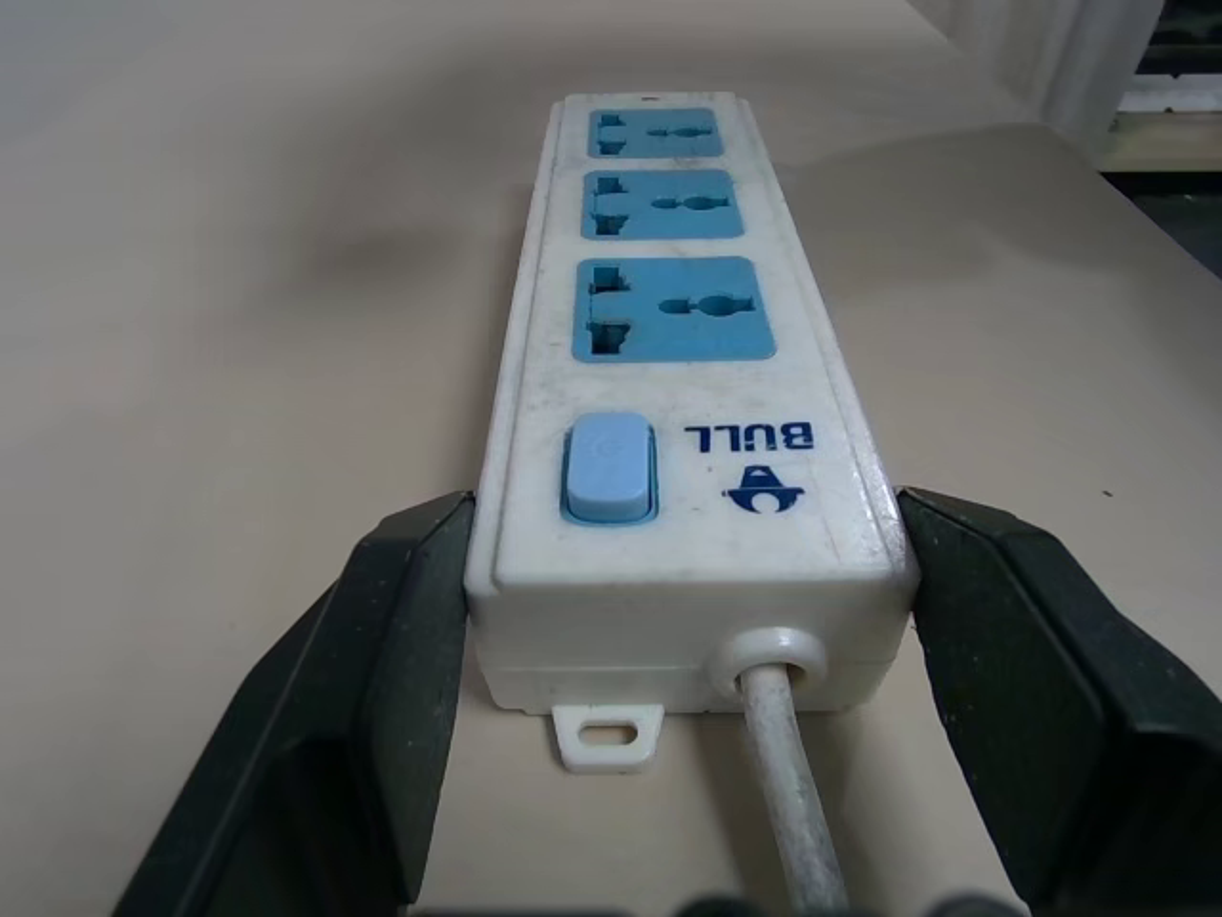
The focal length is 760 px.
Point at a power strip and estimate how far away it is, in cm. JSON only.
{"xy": [690, 526], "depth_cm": 9.6}
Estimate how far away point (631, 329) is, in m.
0.13
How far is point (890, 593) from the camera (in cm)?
9.1
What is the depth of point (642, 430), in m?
0.10
